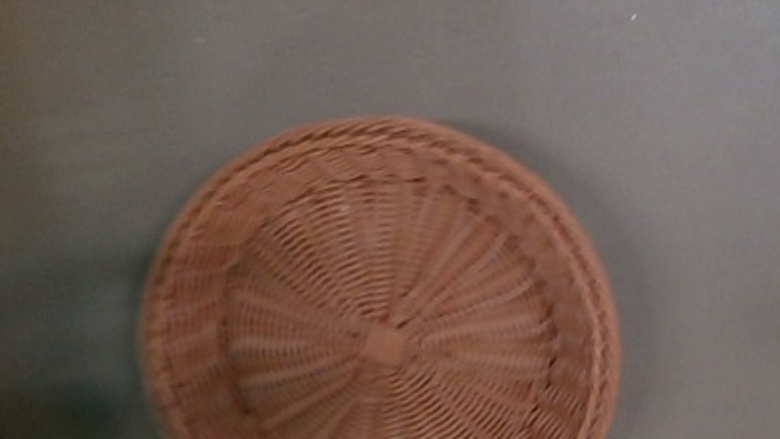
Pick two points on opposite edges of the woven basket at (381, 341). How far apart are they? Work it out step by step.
Actual size: about 28.8 cm
Opposite edges: (143, 344), (618, 344)
Size in the image = 618 - 143 = 475 px
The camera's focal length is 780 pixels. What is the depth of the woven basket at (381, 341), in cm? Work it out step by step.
Distance from the camera = focal length * actual size / size in the image = 780 * 28.8 / 475 = 47.3 cm
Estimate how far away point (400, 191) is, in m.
0.486
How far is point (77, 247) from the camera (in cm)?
51.6
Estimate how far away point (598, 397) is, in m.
0.473
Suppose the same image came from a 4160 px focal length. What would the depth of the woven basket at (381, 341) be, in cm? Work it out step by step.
Distance from the camera = focal length * actual size / size in the image = 4160 * 28.8 / 475 = 252.2 cm
